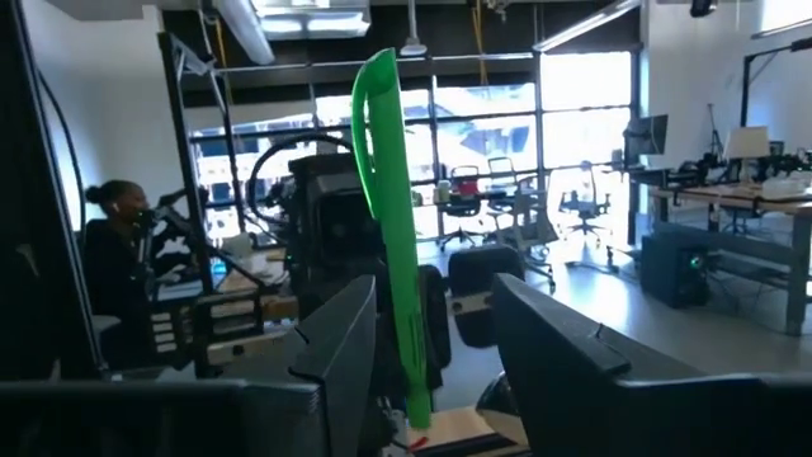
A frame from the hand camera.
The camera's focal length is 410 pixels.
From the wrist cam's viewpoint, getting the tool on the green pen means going up.
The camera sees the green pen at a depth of 13.5 centimetres.
